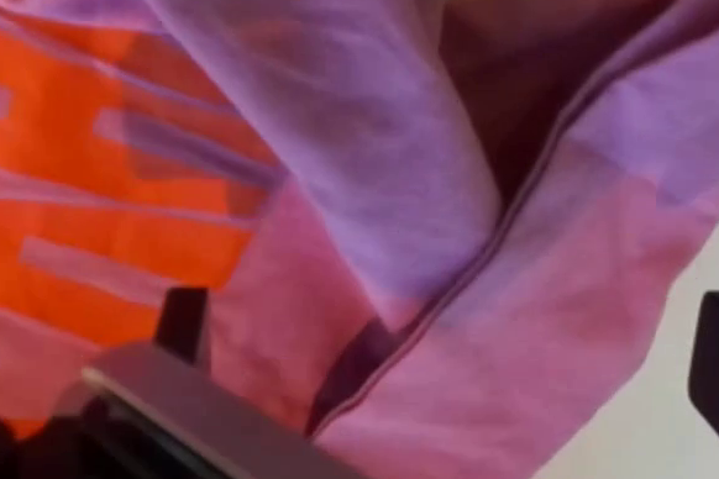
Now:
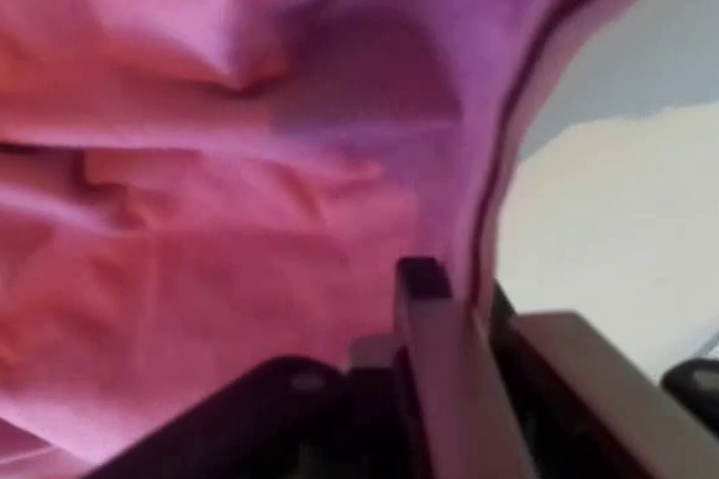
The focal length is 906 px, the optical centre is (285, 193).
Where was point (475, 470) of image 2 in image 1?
on the gripper
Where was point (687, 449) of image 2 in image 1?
on the gripper
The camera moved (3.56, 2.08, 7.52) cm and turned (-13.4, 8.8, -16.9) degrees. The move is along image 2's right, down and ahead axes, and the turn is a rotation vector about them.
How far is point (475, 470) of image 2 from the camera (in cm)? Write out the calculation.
Match in image 1: it moves with the camera, so can't triangulate
Depth ≈ 9.3 cm
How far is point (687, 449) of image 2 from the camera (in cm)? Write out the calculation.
Match in image 1: it moves with the camera, so can't triangulate
Depth ≈ 9.8 cm
